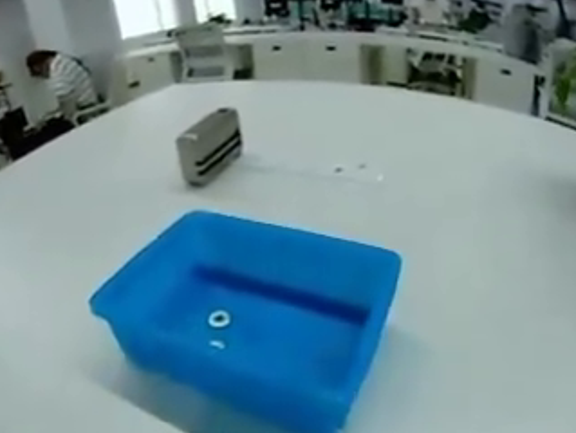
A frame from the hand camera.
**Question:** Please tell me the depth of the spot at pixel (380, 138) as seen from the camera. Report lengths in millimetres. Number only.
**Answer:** 588

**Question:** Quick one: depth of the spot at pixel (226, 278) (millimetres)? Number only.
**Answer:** 297

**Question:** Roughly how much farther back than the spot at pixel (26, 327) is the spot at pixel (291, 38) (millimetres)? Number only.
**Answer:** 2237

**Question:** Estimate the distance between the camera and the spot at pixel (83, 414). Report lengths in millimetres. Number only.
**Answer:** 190

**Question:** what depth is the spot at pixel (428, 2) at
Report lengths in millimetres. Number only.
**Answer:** 4354

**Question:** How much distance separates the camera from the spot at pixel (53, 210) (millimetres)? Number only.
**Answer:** 439

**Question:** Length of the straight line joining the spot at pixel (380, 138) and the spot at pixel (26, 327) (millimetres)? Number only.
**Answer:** 538

